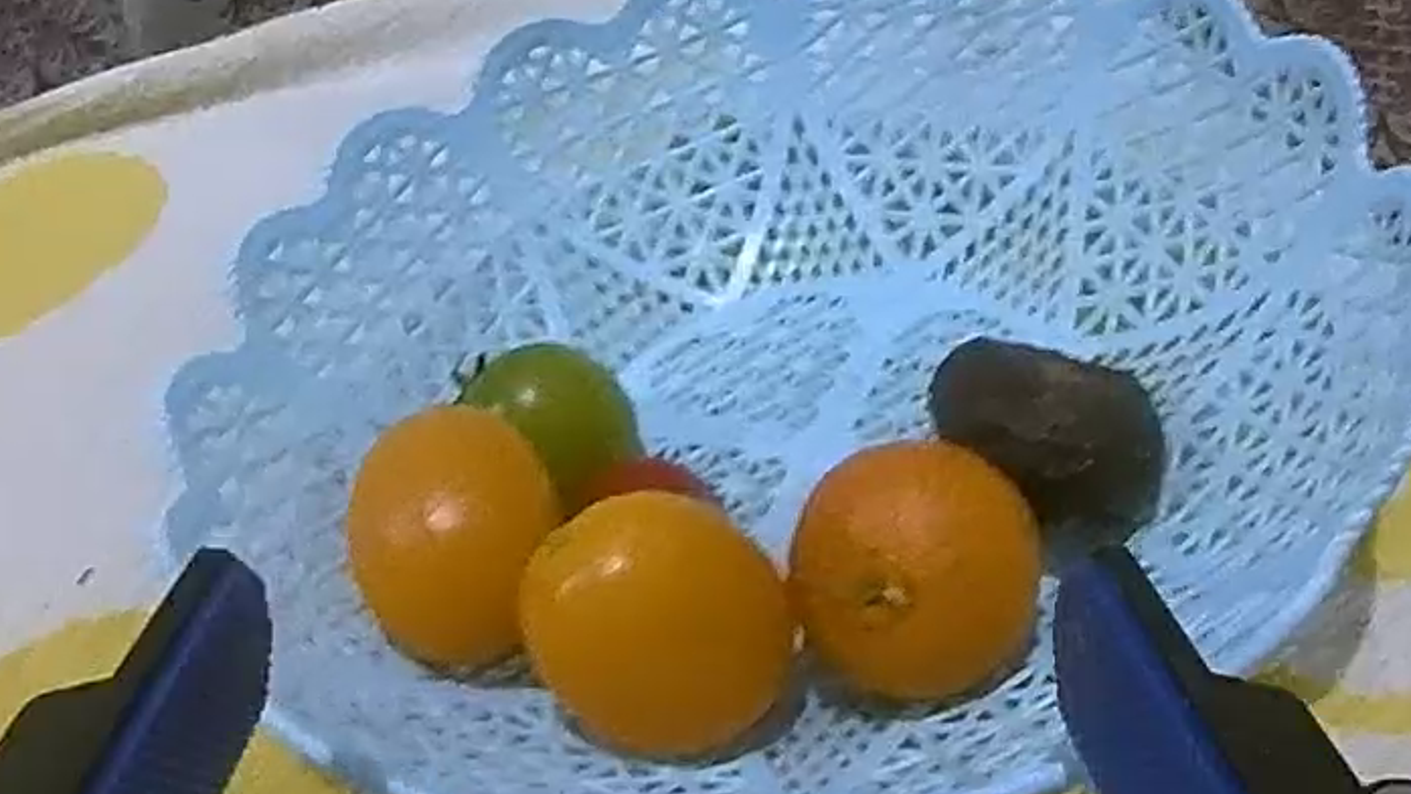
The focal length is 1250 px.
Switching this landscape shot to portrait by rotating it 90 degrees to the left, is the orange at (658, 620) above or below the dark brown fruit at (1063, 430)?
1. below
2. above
1.
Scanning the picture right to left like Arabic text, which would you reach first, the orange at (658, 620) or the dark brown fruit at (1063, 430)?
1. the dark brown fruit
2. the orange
1.
